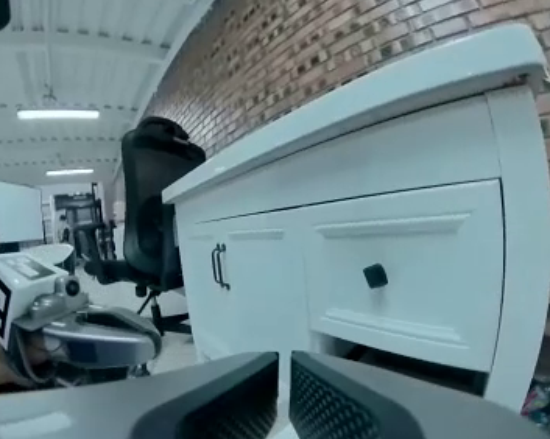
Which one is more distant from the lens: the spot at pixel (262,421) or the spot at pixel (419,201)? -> The spot at pixel (419,201)
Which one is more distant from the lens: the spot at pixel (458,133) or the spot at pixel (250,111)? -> The spot at pixel (250,111)
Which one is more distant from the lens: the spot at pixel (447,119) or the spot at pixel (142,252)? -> The spot at pixel (142,252)
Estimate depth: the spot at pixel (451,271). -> About 0.221 m
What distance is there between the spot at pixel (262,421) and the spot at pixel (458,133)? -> About 0.298 m
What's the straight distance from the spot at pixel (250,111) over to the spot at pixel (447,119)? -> About 1.153 m
